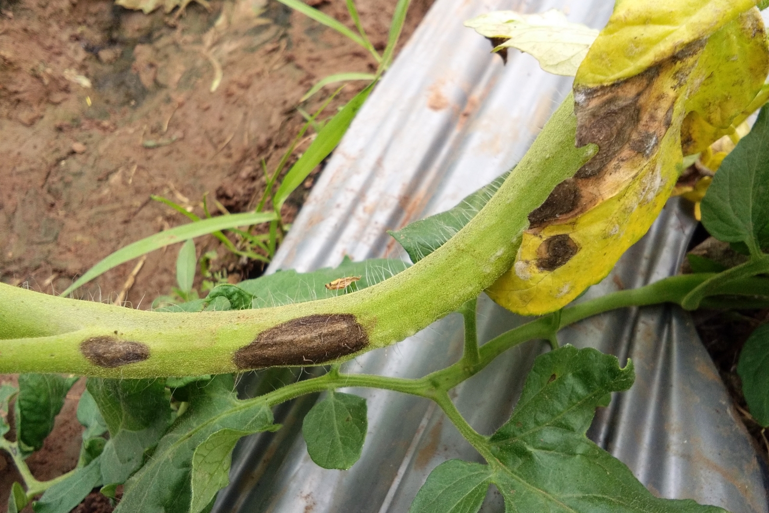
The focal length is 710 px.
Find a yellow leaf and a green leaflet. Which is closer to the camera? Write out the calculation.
Yellow leaf: at (602, 191), depth ≈ 12.6 cm
Green leaflet: at (294, 286), depth ≈ 17.9 cm
Comparison: 12.6 < 17.9
Answer: yellow leaf
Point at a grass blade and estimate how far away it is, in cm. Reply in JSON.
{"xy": [167, 240], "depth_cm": 22.8}
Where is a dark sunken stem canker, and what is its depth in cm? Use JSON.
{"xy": [304, 342], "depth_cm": 12.8}
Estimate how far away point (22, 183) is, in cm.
28.5
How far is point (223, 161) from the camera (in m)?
0.298
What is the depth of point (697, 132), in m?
0.143
